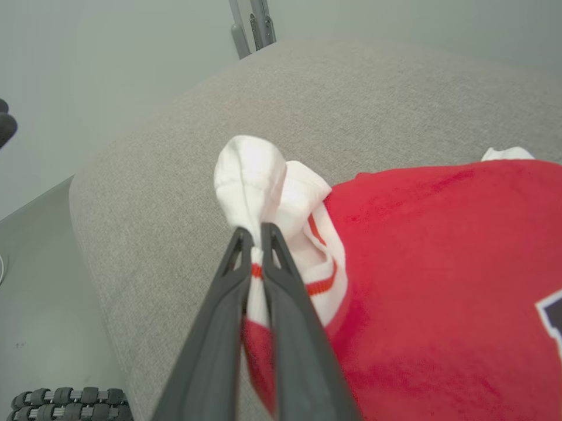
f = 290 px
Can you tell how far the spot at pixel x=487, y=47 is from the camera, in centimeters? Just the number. 57.7
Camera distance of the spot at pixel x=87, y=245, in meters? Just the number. 0.282
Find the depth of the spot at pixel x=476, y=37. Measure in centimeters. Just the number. 58.0
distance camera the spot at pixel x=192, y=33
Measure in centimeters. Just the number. 91.2
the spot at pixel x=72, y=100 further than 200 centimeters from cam nope
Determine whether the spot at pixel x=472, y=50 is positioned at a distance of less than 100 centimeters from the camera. yep
